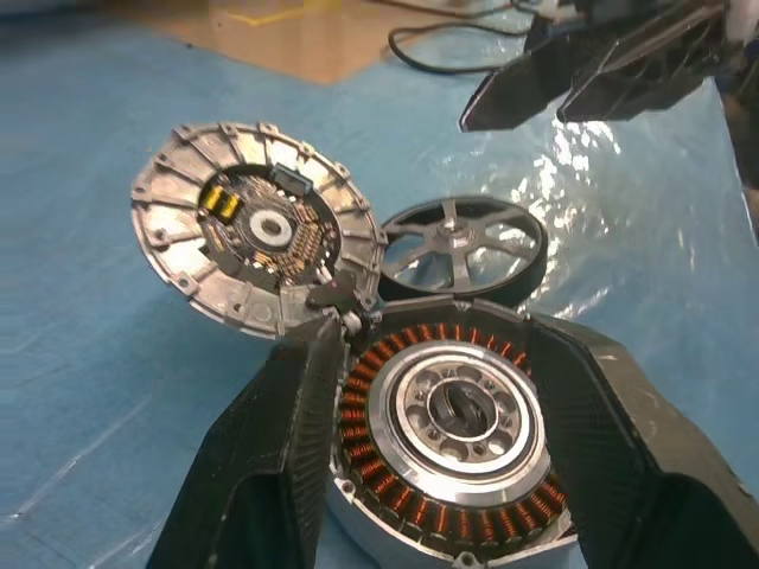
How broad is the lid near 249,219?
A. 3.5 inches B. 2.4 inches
A
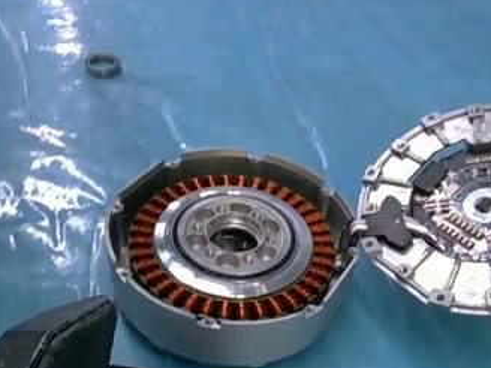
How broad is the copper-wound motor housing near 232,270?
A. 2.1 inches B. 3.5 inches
B
